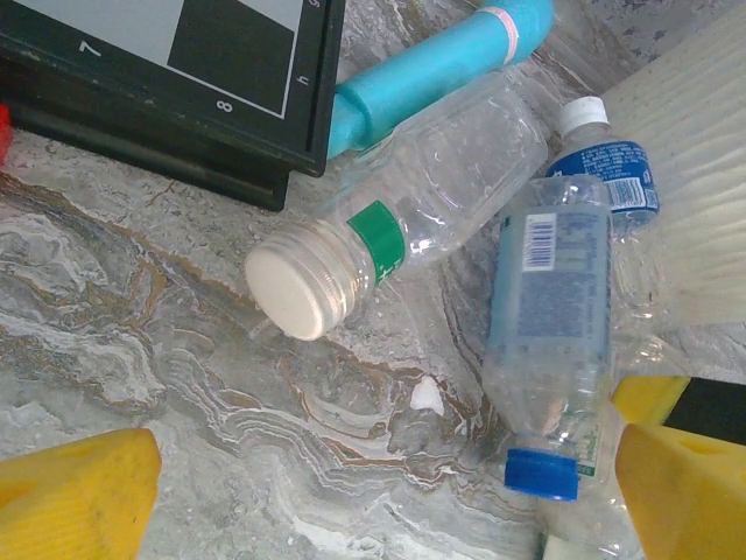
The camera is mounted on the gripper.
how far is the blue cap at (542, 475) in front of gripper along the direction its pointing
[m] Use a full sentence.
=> In the pointing direction, the distance still to close between the jaws and the blue cap at (542, 475) is 0.076 metres.
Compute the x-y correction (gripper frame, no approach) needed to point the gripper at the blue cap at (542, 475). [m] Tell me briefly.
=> Go 0.070 metres to the right and 0.092 metres down.
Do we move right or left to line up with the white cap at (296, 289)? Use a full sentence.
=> Aligning the TCP with the white cap at (296, 289) requires a shift to the left.
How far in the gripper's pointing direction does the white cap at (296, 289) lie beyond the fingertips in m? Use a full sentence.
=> Ignoring sideways offset, the white cap at (296, 289) is ahead of the fingertips along the gripper's axis by 0.066 metres.
